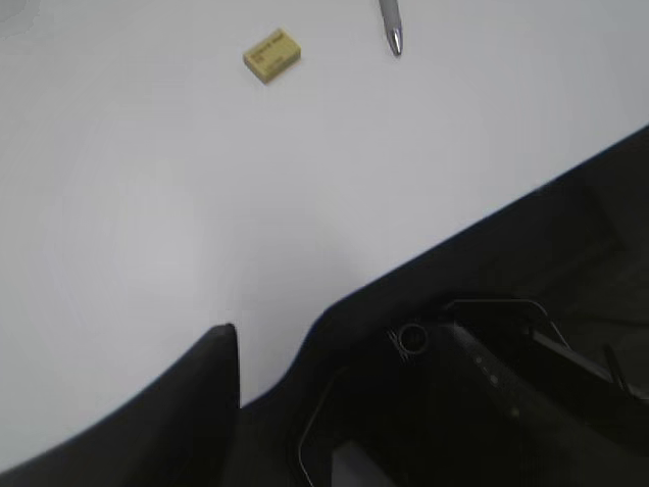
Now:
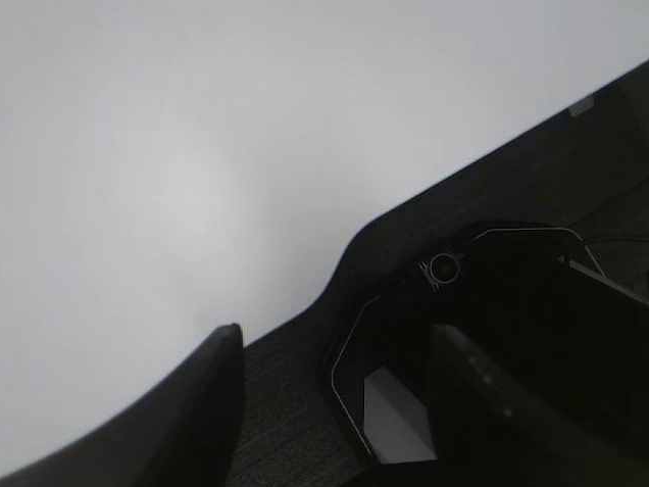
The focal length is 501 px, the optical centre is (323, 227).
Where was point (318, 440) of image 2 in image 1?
out of view
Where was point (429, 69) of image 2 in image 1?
[390, 163]
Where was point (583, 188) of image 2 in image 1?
[545, 261]
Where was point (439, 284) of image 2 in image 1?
[408, 354]
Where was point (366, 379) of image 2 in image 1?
[335, 452]
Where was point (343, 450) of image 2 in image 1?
out of view
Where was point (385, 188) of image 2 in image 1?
[349, 270]
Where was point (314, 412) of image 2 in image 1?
out of view
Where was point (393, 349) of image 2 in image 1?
[362, 422]
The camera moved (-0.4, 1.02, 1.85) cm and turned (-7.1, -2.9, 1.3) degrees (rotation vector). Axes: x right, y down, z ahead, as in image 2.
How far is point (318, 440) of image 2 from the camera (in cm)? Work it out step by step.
In image 1: out of view, so can't triangulate
Depth by eye ≈ 97.2 cm
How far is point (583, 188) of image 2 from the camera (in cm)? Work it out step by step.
In image 1: (545, 261)
Lens distortion: small
With the camera's turn undone = (545, 261) rotated by (7.1, 2.9, -1.3) degrees = (576, 193)
Parallax in x = 576 - 583 = -7 px, too small to triangulate
Depth by eye ≈ 106.5 cm
